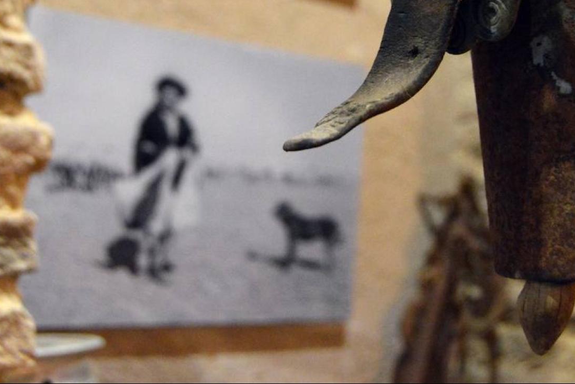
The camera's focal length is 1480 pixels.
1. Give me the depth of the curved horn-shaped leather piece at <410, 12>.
77.2 cm
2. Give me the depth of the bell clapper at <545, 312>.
79.4 cm
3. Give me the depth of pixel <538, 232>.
80.0 cm
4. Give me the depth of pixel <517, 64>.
80.6 cm
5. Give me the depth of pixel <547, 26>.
79.2 cm
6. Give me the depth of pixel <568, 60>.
79.0 cm
